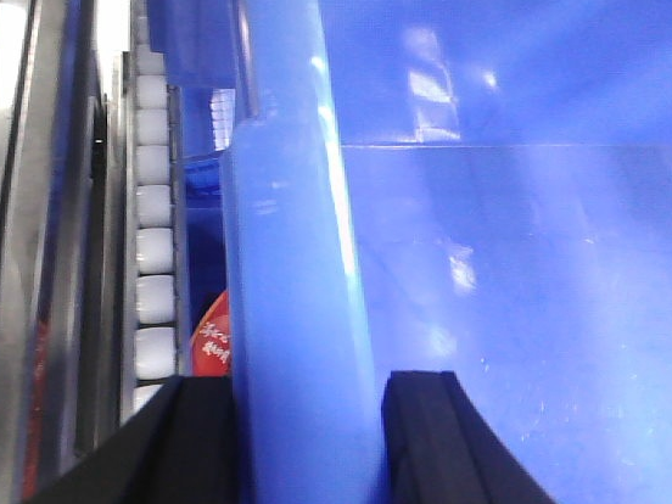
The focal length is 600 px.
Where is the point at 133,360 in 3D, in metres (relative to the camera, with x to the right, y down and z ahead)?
(-0.122, 0.066, 0.358)

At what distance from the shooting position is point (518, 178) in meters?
0.344

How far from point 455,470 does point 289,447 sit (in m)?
0.025

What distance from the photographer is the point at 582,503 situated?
0.289 meters

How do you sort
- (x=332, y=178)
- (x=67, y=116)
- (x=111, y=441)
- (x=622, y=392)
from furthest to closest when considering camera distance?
(x=67, y=116), (x=622, y=392), (x=332, y=178), (x=111, y=441)

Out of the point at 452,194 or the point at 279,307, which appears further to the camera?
the point at 452,194

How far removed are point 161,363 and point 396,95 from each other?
0.210m

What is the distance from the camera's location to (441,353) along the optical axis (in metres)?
0.296

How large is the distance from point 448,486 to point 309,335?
0.102ft

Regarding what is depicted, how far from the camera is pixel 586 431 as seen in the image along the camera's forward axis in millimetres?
299

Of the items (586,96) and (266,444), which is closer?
(266,444)

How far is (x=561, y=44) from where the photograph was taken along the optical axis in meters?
0.274

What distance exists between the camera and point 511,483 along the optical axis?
0.078 meters

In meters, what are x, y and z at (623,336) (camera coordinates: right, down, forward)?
(0.147, 0.043, 0.321)

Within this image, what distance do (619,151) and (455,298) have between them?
145 millimetres

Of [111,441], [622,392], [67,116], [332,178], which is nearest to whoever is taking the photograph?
[111,441]

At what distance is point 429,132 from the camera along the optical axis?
32.7 cm

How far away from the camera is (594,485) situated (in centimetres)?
29.2

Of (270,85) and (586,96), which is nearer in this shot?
(270,85)

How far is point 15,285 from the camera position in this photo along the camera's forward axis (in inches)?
12.94

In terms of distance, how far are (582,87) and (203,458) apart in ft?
0.957

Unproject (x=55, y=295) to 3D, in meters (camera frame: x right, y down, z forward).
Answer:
(-0.178, 0.027, 0.374)

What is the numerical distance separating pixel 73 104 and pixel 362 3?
0.278 m
